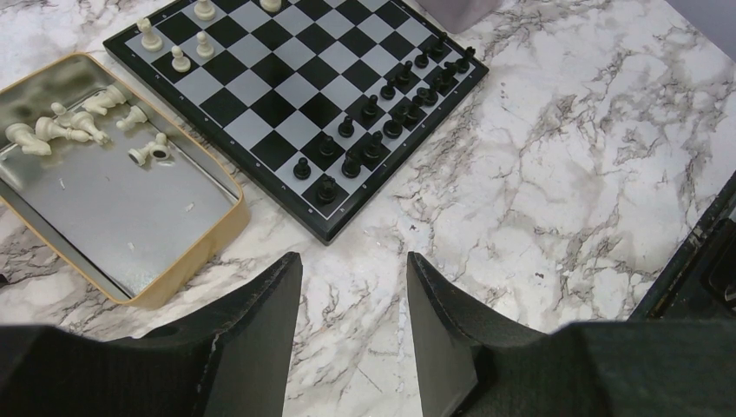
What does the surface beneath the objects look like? The surface has a white marble appearance with grey and brownish veining.
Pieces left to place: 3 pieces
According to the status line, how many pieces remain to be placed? There are 3 pieces left to place.
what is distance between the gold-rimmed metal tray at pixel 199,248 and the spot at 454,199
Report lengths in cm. approx. 24.1 centimetres
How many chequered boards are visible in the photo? There is one chequered board visible.
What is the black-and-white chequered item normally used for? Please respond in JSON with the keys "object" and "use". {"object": "chessboard", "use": "playing chess"}
